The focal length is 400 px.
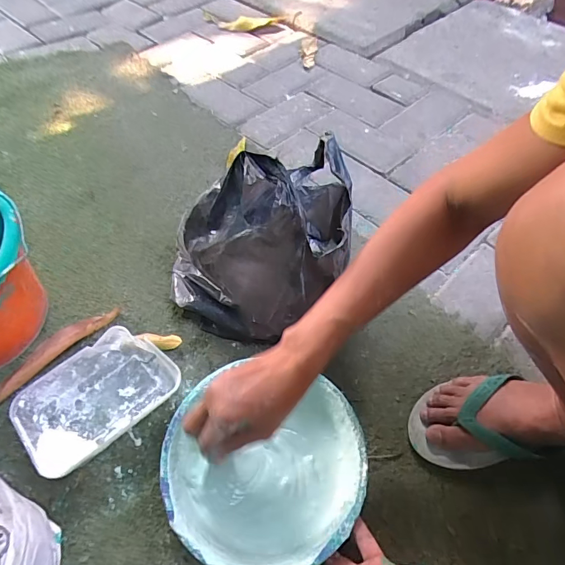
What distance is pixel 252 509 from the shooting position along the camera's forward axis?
0.401 m

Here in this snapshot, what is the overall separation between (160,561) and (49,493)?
0.459 feet

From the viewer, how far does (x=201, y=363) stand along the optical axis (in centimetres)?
51.7

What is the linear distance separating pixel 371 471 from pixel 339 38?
1025 mm

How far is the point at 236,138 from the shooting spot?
31.40 inches

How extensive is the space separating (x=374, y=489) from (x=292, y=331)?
219 millimetres

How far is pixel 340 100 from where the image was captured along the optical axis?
2.895 feet

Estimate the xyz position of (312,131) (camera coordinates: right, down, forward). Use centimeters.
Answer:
(6.3, -31.2, 82.4)

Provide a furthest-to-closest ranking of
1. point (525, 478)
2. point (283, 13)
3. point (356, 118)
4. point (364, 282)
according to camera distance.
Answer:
point (283, 13)
point (356, 118)
point (525, 478)
point (364, 282)

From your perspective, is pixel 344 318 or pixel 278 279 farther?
pixel 278 279

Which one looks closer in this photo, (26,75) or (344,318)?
(344,318)

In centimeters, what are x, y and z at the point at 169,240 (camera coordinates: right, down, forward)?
(-18.2, -6.7, 64.4)

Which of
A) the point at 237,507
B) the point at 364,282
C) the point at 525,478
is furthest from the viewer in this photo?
the point at 525,478

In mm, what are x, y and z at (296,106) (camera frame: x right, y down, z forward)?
(30, -390, 880)

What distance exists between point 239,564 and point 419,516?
0.205 m

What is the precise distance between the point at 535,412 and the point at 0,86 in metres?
1.170

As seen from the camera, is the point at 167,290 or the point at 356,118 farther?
the point at 356,118

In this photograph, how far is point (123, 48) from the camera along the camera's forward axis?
1039 millimetres

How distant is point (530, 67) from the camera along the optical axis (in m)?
0.961

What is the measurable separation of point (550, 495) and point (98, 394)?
53.9cm

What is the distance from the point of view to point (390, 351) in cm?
53.8

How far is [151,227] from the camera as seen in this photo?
0.658m

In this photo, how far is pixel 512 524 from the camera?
43.3 cm
